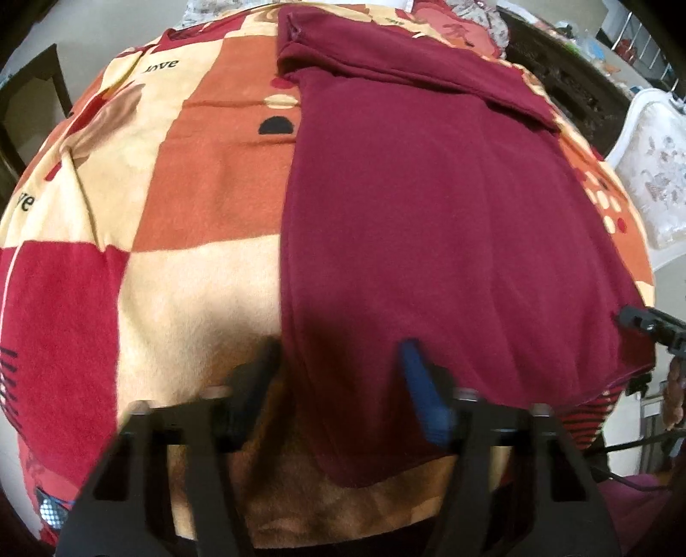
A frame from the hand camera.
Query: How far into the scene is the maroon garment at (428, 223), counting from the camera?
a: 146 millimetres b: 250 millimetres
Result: a: 146 millimetres
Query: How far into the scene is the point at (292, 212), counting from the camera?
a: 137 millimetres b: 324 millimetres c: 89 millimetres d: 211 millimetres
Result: a: 137 millimetres
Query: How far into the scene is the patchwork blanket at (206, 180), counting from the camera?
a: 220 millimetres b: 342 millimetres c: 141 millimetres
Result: c: 141 millimetres
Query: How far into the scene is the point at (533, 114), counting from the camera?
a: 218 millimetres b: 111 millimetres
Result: a: 218 millimetres
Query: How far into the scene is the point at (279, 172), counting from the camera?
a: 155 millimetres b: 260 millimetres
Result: a: 155 millimetres
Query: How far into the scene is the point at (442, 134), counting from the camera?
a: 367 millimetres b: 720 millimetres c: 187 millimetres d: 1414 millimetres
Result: c: 187 millimetres
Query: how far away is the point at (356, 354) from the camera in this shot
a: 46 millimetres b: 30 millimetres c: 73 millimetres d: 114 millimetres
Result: d: 114 millimetres
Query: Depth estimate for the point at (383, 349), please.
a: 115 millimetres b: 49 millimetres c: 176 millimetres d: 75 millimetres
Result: a: 115 millimetres
